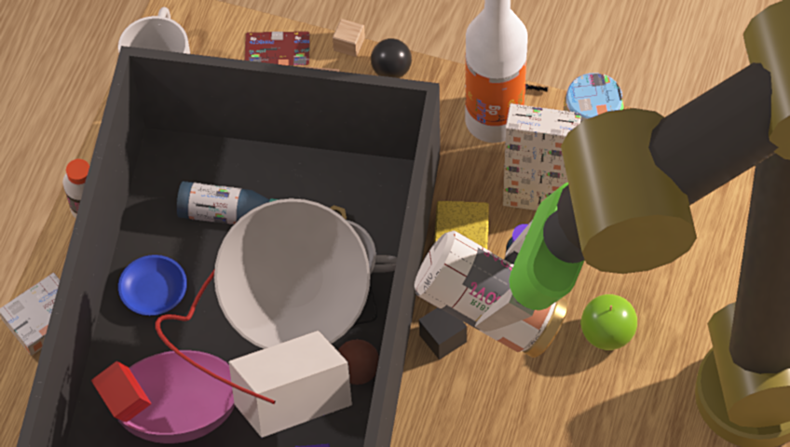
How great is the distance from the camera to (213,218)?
2867mm

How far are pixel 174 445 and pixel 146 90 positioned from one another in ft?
1.519

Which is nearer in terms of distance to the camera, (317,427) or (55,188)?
(317,427)

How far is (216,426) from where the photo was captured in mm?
2682

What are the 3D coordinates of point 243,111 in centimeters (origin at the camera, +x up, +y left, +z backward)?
(14.3, 19.2, -289.4)

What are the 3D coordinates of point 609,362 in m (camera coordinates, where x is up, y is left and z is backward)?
(-0.170, -0.263, -2.785)

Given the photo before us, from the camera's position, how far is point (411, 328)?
281.5cm

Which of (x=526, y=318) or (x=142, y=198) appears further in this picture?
(x=142, y=198)

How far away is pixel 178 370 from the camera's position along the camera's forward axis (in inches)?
109.54

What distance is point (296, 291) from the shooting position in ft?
8.951

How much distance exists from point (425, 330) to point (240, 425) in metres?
0.251

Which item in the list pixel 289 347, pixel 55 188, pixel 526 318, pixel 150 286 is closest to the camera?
pixel 526 318

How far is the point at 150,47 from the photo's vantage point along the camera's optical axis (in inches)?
117.94

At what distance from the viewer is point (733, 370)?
103.83 inches

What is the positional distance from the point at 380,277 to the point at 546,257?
1.997 ft

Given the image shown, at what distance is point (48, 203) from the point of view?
12.315ft

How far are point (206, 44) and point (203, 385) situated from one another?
0.510 metres

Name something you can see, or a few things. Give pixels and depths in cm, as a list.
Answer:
- card [278,47]: 302.8 cm
- cube [442,332]: 276.3 cm
